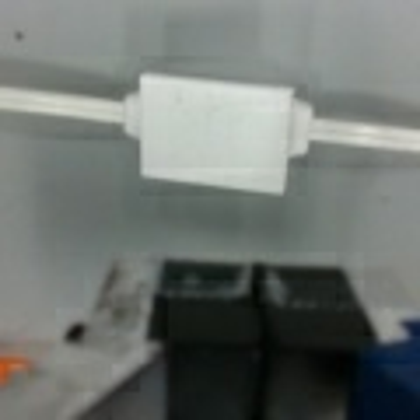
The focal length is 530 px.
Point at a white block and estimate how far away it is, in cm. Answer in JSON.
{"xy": [222, 134], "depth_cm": 15.2}
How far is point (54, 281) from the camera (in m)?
0.20
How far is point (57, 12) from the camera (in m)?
0.16
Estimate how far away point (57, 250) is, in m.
0.20
